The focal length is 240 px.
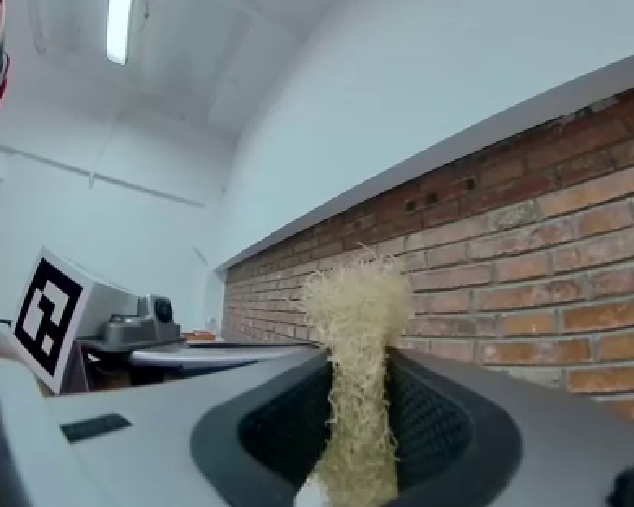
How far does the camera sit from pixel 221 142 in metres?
3.002

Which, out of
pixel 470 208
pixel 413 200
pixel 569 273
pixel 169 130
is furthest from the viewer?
pixel 169 130

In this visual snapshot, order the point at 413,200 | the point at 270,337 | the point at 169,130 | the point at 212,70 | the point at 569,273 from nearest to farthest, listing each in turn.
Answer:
the point at 569,273
the point at 413,200
the point at 270,337
the point at 212,70
the point at 169,130

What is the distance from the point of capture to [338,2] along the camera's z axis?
1346 mm

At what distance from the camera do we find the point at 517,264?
16.49 inches

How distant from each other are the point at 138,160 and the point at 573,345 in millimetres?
3521

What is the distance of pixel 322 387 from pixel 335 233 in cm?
95.9

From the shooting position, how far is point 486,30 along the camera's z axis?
379 mm

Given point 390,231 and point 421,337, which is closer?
point 421,337

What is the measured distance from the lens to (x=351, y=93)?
0.870 m

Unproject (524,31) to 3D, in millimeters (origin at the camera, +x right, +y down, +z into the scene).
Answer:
(447, -497, 297)

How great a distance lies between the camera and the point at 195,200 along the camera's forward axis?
2734 millimetres

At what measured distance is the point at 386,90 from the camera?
2.248 feet

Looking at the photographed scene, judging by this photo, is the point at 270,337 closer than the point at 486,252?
No

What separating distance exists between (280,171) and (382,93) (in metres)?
0.790

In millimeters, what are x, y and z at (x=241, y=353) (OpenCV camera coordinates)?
(-45, 58, 140)

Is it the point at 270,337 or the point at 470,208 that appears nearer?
the point at 470,208

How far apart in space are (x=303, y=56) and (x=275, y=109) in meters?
0.498

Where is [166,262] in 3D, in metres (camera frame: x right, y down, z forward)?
(-1.591, 0.115, 2.473)

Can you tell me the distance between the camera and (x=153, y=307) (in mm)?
184

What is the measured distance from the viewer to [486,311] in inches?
18.34

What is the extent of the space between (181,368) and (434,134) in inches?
24.43

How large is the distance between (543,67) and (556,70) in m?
0.031
